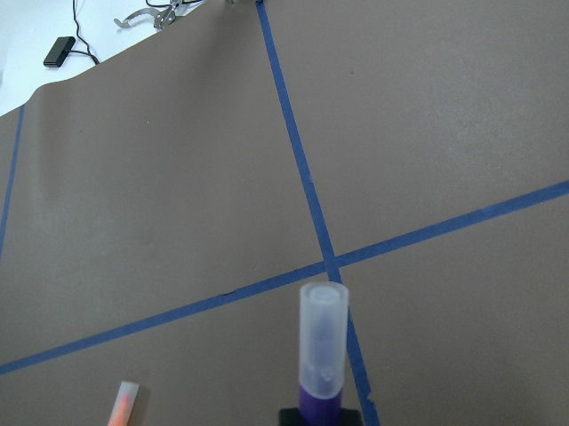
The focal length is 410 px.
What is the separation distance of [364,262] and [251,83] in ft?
0.808

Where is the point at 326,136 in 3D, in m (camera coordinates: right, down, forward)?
(0.040, -0.072, 0.393)

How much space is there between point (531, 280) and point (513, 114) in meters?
0.138

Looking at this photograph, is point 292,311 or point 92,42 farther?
point 92,42

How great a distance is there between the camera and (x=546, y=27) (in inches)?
13.84

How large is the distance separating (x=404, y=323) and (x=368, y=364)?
0.040 m

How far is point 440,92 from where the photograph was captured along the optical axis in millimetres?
365

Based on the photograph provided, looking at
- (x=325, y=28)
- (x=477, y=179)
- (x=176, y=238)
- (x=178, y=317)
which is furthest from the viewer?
(x=325, y=28)

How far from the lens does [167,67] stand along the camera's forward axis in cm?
52.9

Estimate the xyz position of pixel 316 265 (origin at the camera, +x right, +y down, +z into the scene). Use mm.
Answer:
(26, 46, 345)

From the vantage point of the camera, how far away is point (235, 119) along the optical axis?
0.447 meters

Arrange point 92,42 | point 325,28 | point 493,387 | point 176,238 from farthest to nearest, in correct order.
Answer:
point 92,42
point 325,28
point 176,238
point 493,387

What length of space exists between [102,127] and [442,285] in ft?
1.478

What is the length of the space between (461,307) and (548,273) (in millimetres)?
61

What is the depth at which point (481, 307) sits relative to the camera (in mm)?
287

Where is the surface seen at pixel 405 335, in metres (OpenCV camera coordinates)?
(0.088, 0.090, 0.298)

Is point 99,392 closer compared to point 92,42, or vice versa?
point 99,392

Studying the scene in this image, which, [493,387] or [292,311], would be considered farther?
[292,311]

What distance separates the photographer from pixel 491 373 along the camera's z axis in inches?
10.61

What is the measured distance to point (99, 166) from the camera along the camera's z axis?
1.652 feet

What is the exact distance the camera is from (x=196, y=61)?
0.511m

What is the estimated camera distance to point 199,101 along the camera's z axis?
48.1cm

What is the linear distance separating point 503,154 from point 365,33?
195 millimetres
